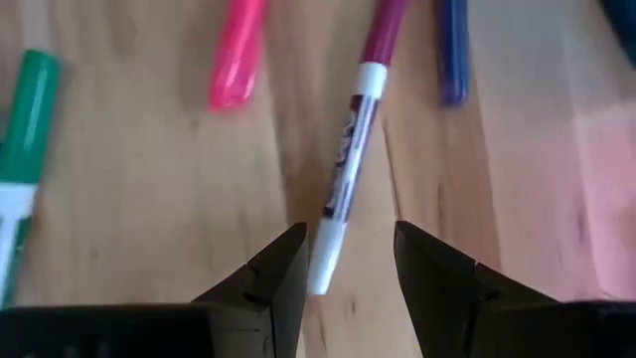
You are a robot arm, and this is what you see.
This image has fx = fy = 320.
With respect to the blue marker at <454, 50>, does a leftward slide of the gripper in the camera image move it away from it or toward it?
away from it
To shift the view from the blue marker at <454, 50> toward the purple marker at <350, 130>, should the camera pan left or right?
left
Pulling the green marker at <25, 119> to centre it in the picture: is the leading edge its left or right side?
right
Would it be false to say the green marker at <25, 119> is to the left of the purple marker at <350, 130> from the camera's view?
no
